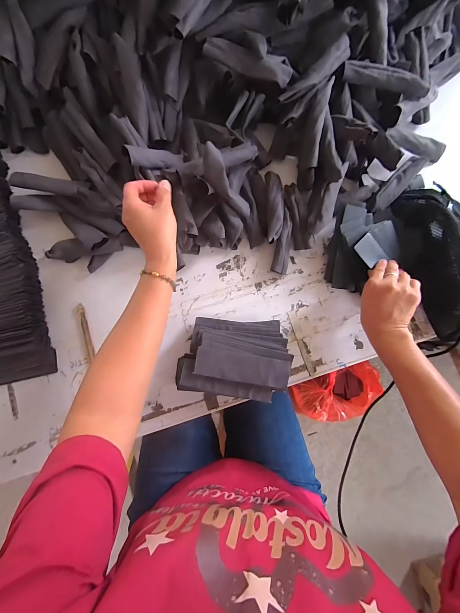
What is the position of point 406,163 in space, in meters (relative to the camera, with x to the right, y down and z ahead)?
(0.331, -0.269, 0.486)

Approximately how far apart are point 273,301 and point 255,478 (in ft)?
0.998

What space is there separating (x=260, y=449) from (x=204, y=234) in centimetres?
44.3

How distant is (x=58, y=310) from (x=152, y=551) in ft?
1.419

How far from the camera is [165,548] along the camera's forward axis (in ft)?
0.740

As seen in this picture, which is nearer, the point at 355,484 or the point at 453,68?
the point at 453,68

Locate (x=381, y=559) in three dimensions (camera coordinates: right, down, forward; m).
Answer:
(0.598, 0.999, 1.025)

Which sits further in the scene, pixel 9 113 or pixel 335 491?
pixel 335 491

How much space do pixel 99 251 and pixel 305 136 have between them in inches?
17.09

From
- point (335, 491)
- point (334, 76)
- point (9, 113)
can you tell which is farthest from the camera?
point (335, 491)

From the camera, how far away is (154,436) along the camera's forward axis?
53.6 centimetres

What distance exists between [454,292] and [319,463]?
3.416 ft

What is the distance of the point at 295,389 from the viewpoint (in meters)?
1.014

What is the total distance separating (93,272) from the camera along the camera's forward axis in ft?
1.640

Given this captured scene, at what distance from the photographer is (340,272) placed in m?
0.472

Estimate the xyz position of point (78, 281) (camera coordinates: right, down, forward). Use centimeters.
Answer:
(-29.2, -4.8, 49.9)

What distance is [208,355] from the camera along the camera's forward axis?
424 mm

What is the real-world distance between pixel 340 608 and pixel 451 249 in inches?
19.66

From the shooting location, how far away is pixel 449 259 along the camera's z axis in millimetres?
441

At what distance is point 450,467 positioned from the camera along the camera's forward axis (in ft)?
1.051

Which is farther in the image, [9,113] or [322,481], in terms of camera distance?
[322,481]

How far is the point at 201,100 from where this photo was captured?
19.80 inches

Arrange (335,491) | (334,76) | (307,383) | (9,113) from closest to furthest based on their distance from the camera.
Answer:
(334,76)
(9,113)
(307,383)
(335,491)
